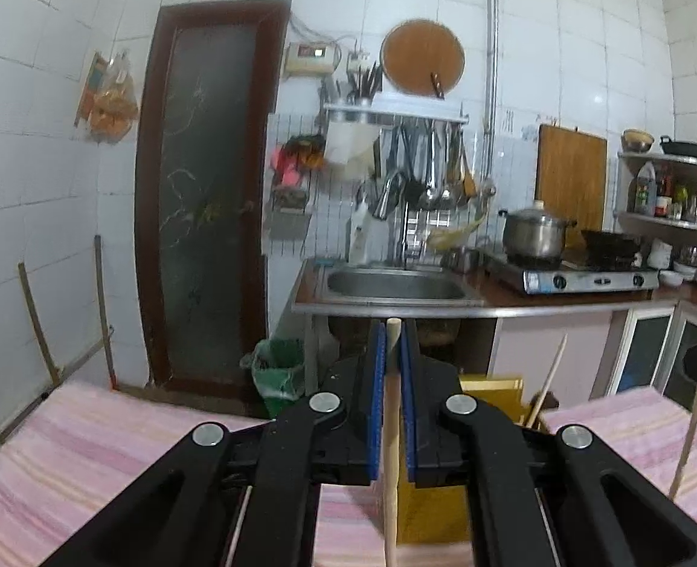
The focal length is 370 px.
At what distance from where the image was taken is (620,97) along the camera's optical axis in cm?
141.8

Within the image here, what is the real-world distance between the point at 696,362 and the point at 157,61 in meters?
1.907

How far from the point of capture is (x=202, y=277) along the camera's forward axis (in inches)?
63.49

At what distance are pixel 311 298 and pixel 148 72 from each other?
51.20 inches

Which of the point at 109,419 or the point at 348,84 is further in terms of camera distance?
the point at 348,84

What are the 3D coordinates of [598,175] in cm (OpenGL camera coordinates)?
(124.2, 51.5, -150.4)

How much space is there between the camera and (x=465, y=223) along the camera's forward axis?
5.012 ft

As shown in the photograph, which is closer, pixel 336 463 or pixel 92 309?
pixel 336 463

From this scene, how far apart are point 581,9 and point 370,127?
4.630 feet

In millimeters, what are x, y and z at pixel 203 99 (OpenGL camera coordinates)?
(-656, 771, -1396)

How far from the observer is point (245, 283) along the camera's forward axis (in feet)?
5.269

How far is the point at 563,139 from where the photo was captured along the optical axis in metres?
1.458

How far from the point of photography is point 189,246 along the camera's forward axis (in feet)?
5.158

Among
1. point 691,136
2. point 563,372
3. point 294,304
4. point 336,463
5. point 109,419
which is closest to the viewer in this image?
point 336,463

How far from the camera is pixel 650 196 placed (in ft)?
4.492

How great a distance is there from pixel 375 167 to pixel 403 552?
52.39 inches

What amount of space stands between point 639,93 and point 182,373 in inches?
114.95

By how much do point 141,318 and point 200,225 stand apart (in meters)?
0.580

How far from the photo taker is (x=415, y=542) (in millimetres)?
310

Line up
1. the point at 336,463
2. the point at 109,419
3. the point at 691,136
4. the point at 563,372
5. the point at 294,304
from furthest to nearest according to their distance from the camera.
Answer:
the point at 691,136 > the point at 563,372 > the point at 294,304 > the point at 109,419 > the point at 336,463

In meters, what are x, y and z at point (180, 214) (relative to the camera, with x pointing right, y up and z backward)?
(-0.759, 0.285, -1.532)

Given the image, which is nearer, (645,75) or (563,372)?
(563,372)

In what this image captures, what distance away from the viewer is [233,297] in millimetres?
1635
